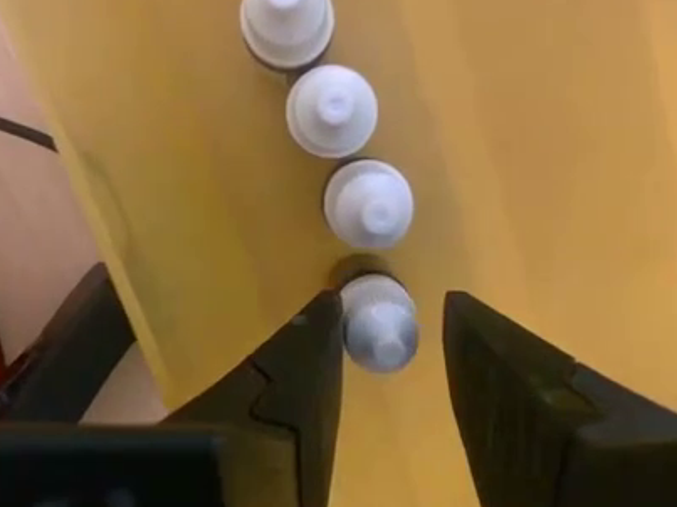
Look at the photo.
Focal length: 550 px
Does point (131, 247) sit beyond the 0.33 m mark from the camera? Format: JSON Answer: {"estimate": false}
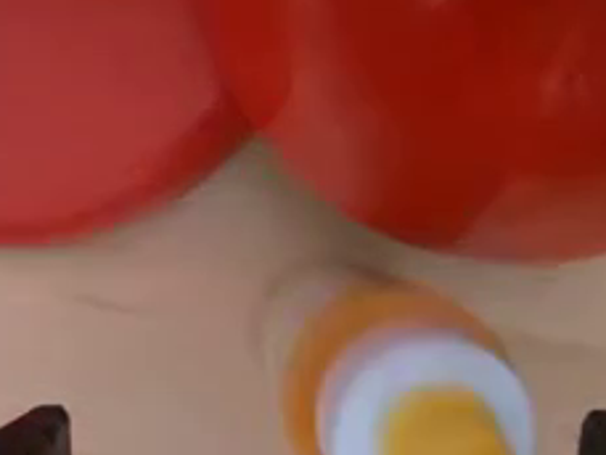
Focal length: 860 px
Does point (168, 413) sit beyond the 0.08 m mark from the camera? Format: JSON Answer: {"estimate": true}
